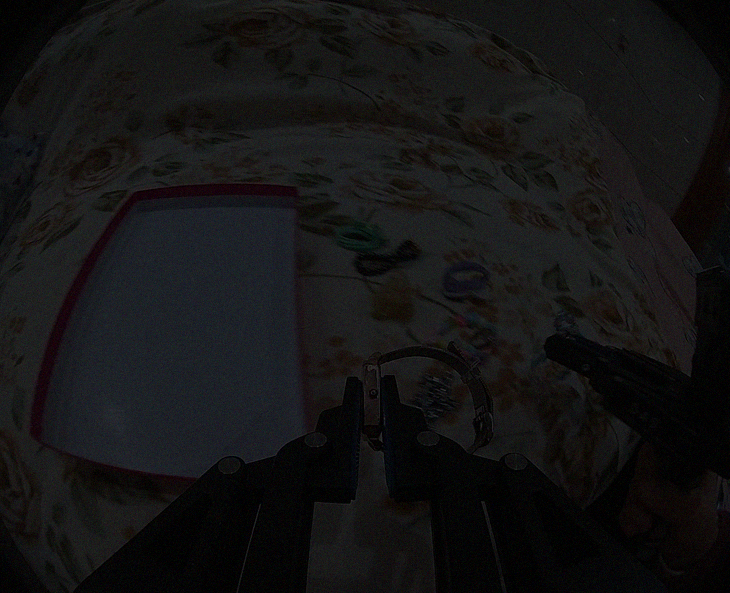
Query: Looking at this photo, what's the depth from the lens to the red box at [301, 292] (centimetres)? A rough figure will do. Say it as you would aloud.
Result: twenty-three centimetres
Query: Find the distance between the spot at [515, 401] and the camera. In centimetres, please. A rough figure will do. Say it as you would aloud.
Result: eighteen centimetres
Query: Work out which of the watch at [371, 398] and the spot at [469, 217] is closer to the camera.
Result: the watch at [371, 398]
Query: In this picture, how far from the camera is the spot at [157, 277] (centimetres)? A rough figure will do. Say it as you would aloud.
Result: twenty-one centimetres
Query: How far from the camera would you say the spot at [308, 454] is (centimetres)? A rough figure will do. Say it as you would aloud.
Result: seven centimetres
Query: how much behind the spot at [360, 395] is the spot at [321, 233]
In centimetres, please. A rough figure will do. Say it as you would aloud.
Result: nineteen centimetres
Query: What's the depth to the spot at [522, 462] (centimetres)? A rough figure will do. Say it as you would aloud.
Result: six centimetres
